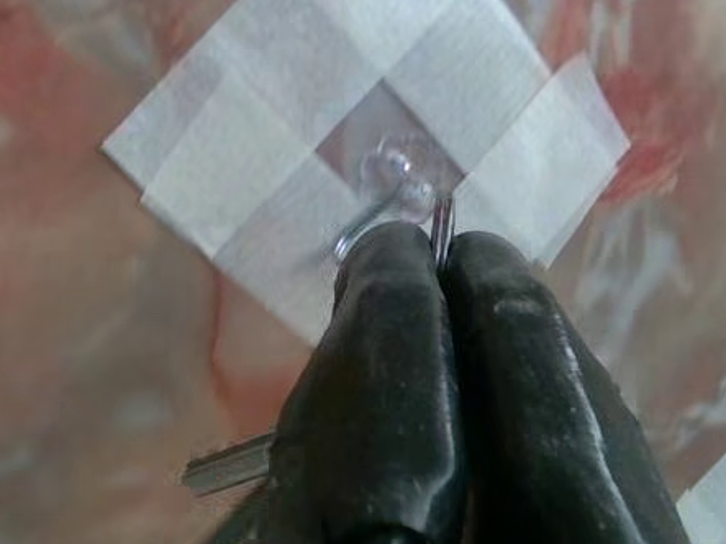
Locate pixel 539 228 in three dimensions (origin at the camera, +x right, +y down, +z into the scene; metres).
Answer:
(0.050, -0.012, 0.185)

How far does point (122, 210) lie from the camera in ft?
0.471

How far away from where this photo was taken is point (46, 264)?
14.2 cm

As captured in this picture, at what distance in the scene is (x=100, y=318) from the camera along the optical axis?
15.0 cm

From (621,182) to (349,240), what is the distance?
8.5 centimetres

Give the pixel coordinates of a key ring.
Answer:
[440, 223]

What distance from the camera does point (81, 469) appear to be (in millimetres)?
161

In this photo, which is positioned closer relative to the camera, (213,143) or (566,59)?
(213,143)

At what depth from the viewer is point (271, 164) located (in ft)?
0.494

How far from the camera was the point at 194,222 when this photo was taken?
149 mm

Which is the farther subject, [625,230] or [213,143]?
[625,230]

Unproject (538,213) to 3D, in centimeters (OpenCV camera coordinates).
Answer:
(4.9, -1.6, 18.3)

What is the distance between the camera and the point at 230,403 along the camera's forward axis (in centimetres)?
16.9

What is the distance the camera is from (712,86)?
0.631 feet

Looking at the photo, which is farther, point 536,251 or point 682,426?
point 682,426

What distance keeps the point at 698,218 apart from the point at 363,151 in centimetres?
12.0

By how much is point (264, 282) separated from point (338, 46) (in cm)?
5.8

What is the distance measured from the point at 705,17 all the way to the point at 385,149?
106 mm

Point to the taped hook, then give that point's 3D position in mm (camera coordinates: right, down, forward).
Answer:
(377, 197), at (4, -19, 163)
